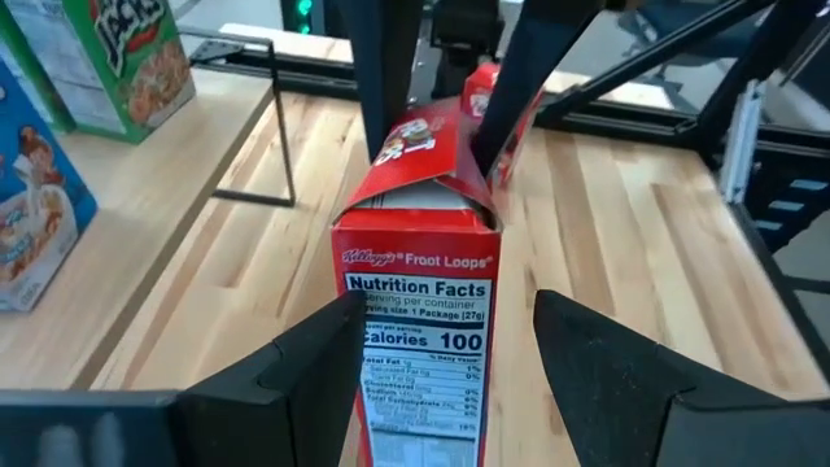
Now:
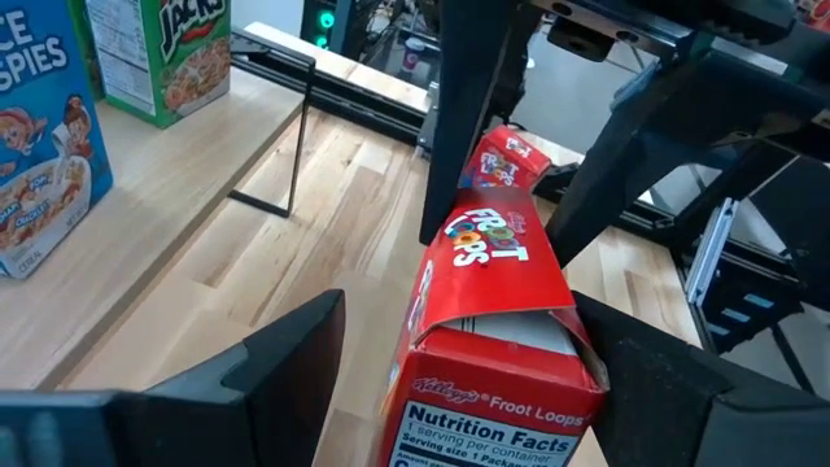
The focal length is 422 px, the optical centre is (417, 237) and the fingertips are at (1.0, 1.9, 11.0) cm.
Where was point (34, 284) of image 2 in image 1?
[39, 313]
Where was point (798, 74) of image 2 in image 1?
out of view
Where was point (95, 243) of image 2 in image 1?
[90, 264]
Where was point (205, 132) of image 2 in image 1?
[180, 138]
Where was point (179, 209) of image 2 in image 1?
[165, 217]
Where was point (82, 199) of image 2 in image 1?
[67, 225]
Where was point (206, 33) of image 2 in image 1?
[152, 38]
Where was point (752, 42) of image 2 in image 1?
out of view
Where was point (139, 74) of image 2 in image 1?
[97, 94]
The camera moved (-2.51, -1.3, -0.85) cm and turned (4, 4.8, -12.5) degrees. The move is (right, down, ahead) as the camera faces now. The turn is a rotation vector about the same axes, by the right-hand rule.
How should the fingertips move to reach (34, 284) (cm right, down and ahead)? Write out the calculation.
In image 1: (39, 313)
Lens distortion: small
Without the rotation = (39, 313) rotated by (-4, -4.8, 12.5) degrees = (-46, 255)
Disparity in x = -46 − 34 = -80 px
Pixels from centre = -46 − 417 = -463 px
Depth = (focal length × move right − pixels from centre × move ahead) ÷ disparity = (422 × (-2.51) − (-463) × (-0.85)) ÷ (-80) = (-1059.22 − 393.55) ÷ (-80) = -1452.77 ÷ (-80) = 18.2 cm
Right of the camera ≈ -16.8 cm
Down from the camera ≈ 2.1 cm
Offset = (right, down, depth) − fingertips = (-16.8, 2.1, 18.2) − (1.0, 1.9, 11.0) = (-17.8, 0.2, 7.2) cm
Would the fingertips close on that exact spot? no
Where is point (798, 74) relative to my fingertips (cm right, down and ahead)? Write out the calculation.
In image 1: out of view, so can't triangulate
Depth ≈ 10.6 cm
Right of the camera = (x − centre x) × depth ÷ focal length = (798 − 417) × 10.6 ÷ 422 = 9.6 cm
Down from the camera = (y − centre y) × depth ÷ focal length = (74 − 237) × 10.6 ÷ 422 = -4.1 cm
Offset = (right, down, depth) − fingertips = (9.6, -4.1, 10.6) − (1.0, 1.9, 11.0) = (8.6, -6.0, -0.4) cm
Would the fingertips close on that exact spot? no
